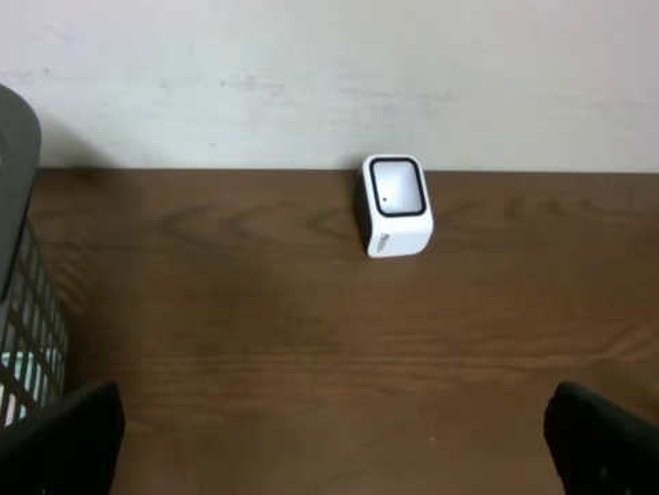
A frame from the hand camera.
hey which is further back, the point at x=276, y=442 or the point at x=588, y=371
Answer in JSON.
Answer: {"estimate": "point at x=588, y=371"}
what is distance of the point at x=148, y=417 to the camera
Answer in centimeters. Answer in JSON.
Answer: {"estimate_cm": 44.6}
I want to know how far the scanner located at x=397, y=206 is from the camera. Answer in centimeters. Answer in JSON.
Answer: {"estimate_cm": 58.4}
